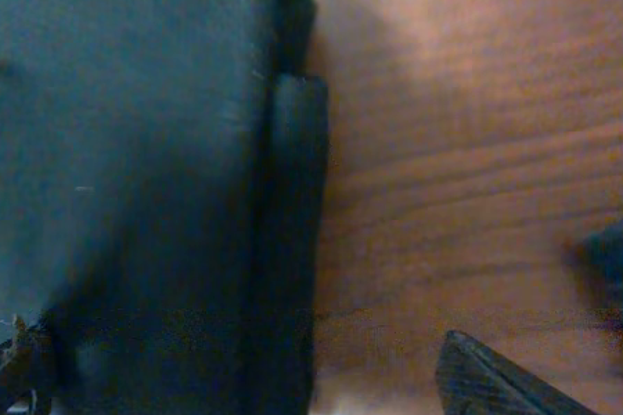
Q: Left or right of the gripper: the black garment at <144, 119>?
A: left
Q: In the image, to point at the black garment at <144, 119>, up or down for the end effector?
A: up
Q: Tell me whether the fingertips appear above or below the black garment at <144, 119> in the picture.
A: below
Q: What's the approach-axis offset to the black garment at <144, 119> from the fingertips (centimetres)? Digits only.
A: 4.3
